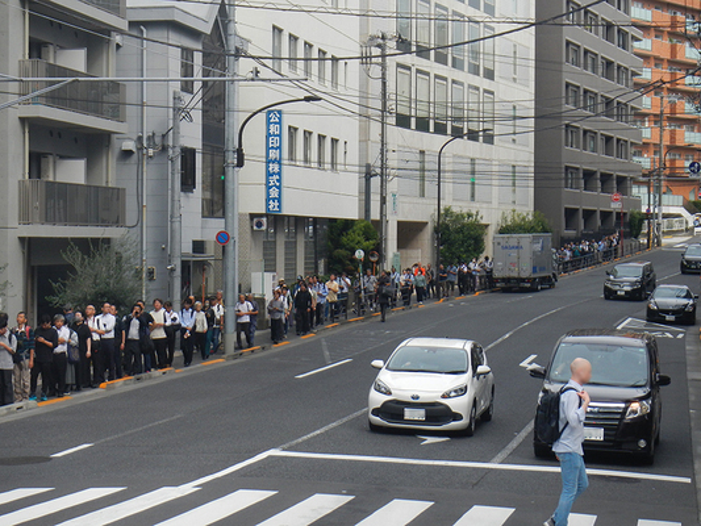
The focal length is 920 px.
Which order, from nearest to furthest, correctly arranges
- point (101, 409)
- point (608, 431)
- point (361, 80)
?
point (608, 431)
point (101, 409)
point (361, 80)

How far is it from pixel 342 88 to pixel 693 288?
22.8m

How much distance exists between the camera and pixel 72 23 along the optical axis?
89.8ft

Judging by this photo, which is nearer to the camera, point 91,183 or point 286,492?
point 286,492

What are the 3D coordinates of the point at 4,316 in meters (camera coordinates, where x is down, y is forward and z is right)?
(1.02, 17.63, -6.61)

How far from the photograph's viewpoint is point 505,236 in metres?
49.1

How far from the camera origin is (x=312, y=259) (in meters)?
44.5

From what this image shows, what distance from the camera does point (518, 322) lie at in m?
34.2

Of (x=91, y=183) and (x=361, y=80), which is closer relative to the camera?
(x=91, y=183)

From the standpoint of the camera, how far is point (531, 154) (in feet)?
234

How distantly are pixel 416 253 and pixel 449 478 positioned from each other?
45.3 metres

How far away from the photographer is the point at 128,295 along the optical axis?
24.6 m

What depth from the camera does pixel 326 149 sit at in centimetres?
4331

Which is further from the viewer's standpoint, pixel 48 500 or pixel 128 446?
pixel 128 446

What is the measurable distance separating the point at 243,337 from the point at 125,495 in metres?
20.6

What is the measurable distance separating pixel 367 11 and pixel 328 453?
39.1 meters

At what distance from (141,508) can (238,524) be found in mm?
1347

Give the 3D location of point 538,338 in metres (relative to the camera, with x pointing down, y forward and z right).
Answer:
(2.44, 29.78, 6.07)

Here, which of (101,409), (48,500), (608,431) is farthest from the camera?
(101,409)

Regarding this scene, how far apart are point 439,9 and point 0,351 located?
147 ft

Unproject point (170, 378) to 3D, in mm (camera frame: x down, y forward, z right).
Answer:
(2776, 22253, -4346)

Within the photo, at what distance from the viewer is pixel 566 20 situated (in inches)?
2955

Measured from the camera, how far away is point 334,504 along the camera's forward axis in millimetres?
10485
